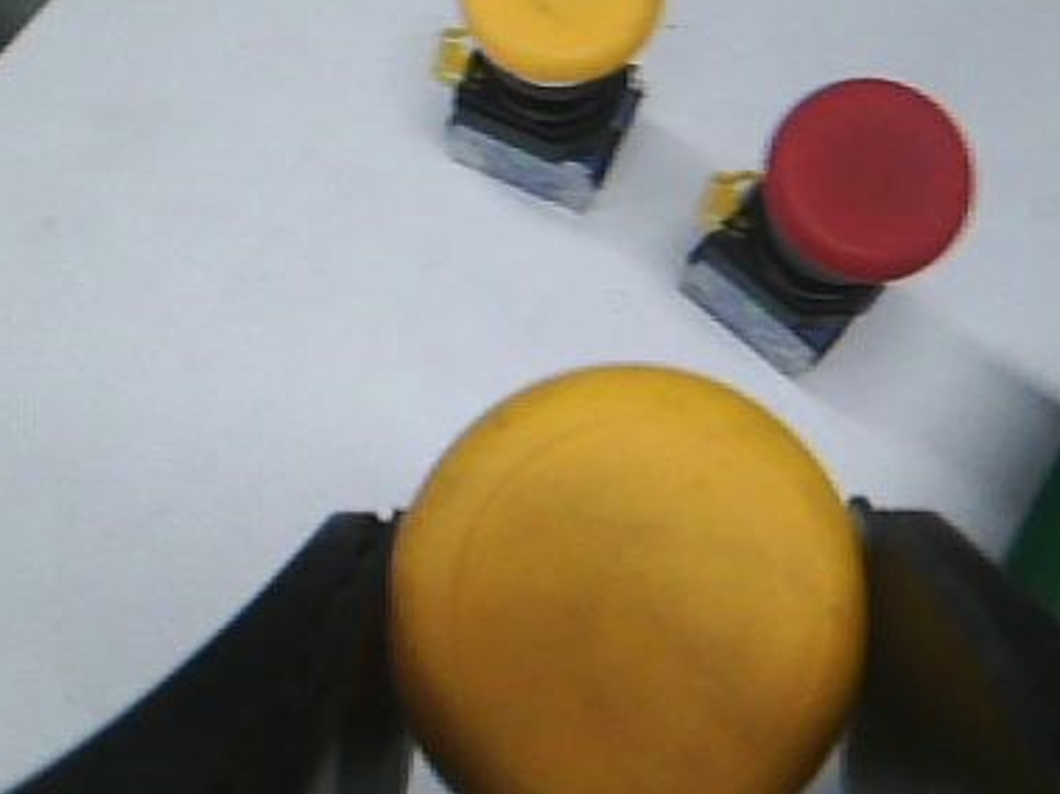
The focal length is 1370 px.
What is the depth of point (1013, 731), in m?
0.09
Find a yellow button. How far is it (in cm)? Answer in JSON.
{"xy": [630, 571], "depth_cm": 10.8}
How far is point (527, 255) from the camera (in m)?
0.31
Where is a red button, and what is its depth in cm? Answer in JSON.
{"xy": [865, 174], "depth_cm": 24.3}
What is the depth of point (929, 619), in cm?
10.2
